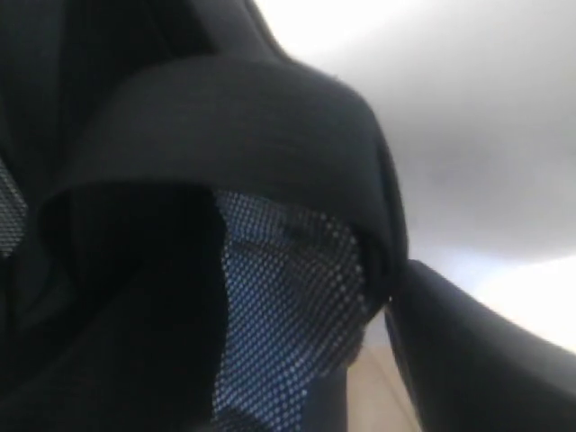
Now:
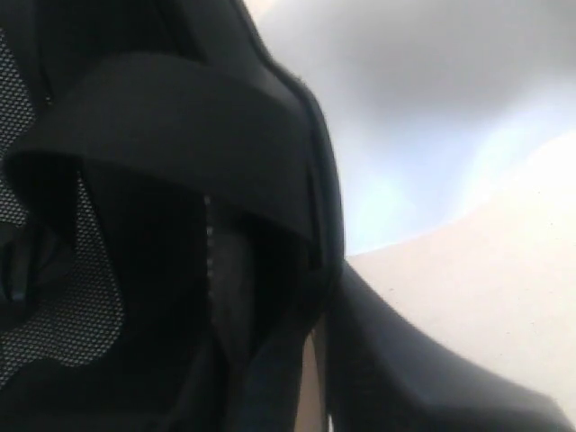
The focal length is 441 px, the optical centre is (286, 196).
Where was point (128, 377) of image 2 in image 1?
on the gripper
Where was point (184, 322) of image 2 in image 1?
on the gripper
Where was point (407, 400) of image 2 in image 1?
on the gripper
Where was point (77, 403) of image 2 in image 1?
on the gripper
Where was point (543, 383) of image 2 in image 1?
out of view
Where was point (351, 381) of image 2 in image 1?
on the gripper
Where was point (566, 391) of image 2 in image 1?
out of view
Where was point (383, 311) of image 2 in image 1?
on the gripper
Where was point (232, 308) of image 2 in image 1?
on the gripper
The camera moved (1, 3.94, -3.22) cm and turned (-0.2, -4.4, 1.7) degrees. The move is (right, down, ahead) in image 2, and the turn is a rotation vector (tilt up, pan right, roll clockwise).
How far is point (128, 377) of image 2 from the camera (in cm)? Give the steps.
Same point in image 1: it moves with the camera, so can't triangulate
Depth by eye ≈ 6.2 cm
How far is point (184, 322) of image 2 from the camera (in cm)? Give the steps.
Same point in image 1: it moves with the camera, so can't triangulate
Depth by eye ≈ 8.2 cm
